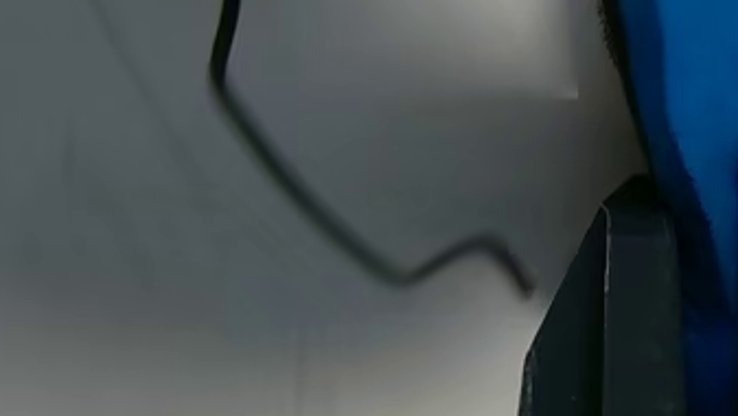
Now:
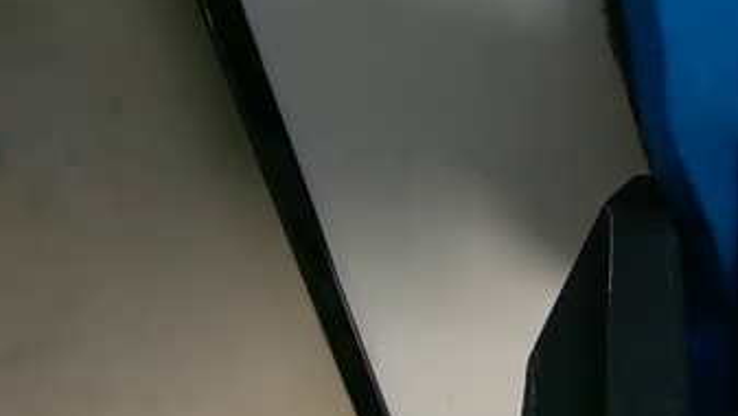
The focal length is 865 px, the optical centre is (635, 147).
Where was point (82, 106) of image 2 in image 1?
out of view
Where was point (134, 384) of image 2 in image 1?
out of view
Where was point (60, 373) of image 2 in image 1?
out of view
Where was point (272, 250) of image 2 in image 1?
out of view
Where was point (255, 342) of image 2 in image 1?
out of view
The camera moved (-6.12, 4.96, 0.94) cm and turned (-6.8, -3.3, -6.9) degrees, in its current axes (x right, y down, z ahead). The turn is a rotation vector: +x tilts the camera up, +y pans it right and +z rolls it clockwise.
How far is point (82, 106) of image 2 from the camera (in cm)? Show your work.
Match in image 1: out of view, so can't triangulate
Estimated depth: about 9.9 cm
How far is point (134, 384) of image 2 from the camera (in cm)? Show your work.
Match in image 1: out of view, so can't triangulate
Estimated depth: about 10.7 cm
